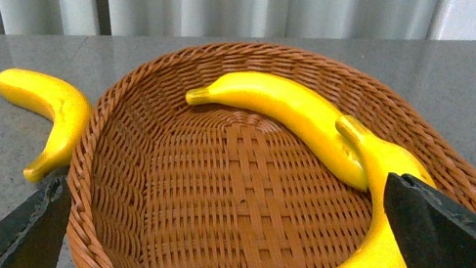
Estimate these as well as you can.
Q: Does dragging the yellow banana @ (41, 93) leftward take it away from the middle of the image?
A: yes
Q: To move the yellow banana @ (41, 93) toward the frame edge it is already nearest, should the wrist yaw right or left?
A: right
